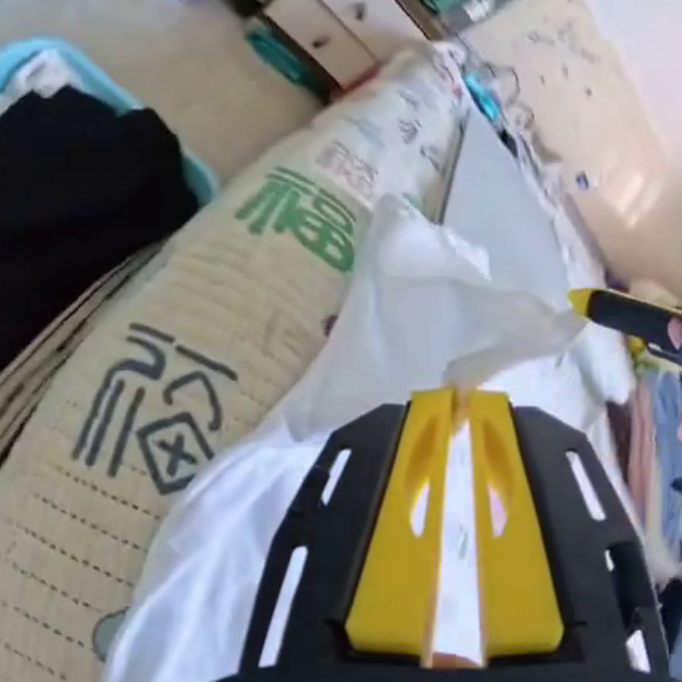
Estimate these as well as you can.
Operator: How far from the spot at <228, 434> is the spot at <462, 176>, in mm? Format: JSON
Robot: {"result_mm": 685}
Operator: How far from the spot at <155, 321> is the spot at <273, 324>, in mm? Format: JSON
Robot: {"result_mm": 76}
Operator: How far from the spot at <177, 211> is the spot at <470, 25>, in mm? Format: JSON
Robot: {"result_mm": 1967}
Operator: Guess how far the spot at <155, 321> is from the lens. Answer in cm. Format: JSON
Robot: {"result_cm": 24.3}
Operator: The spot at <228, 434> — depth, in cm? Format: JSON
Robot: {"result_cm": 22.0}
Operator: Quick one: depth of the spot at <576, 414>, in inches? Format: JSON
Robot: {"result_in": 22.5}
